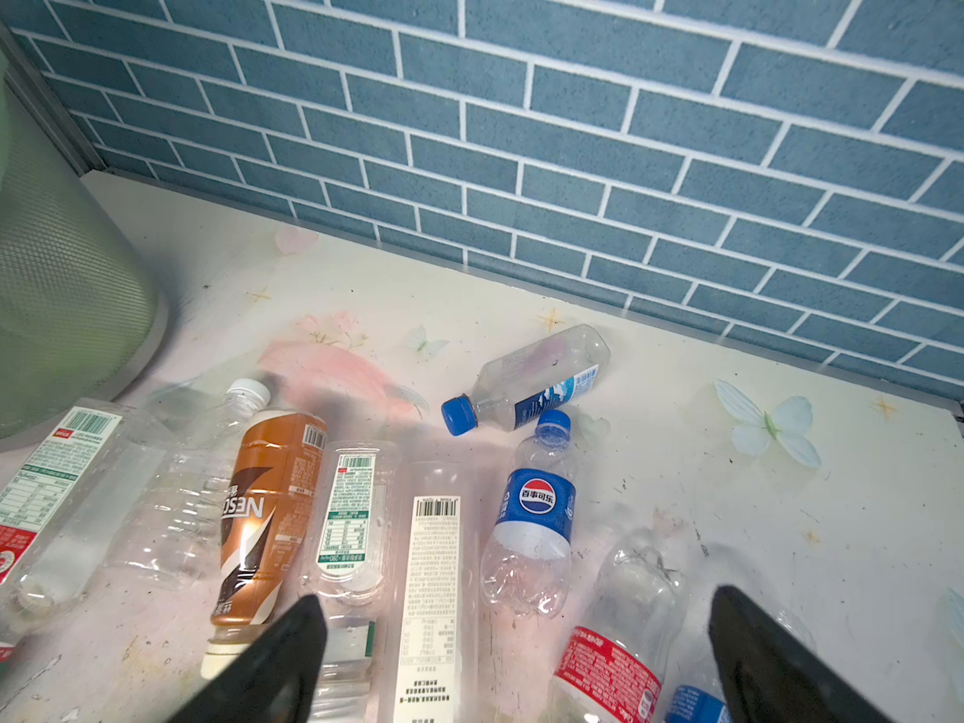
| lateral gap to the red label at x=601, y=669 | Right 5.5 cm. |
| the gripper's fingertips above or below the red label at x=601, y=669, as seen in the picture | Above. |
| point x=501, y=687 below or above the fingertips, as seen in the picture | Below. |
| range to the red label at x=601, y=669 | 24.6 cm. |
